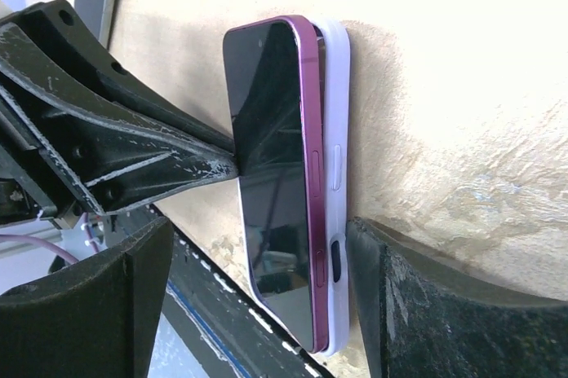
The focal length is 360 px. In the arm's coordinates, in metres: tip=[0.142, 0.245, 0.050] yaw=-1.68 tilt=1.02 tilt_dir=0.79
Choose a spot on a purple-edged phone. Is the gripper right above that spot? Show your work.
Purple-edged phone: at (268, 47)
Spot straight below the gripper: (279, 217)
Error right in the picture ≈ -0.002 m
Error up in the picture ≈ 0.070 m
Picture right, in the arm's axes = (cos(yaw), sin(yaw)) = (cos(-1.68), sin(-1.68)) = (-0.109, -0.994)
Picture up, in the arm's axes = (-sin(yaw), cos(yaw)) = (0.994, -0.109)
Move = error right × picture right + error up × picture up = -0.002 × (-0.109, -0.994) + 0.070 × (0.994, -0.109) = (0.070, -0.006) m
Goal = tip + move = (0.142, 0.245) + (0.070, -0.006) = (0.212, 0.239) m
Distance to move = √(0.070² + (-0.006)²) = 0.070 m
Lined up (within 0.02 m)? 0.070 ≥ 0.02, so no
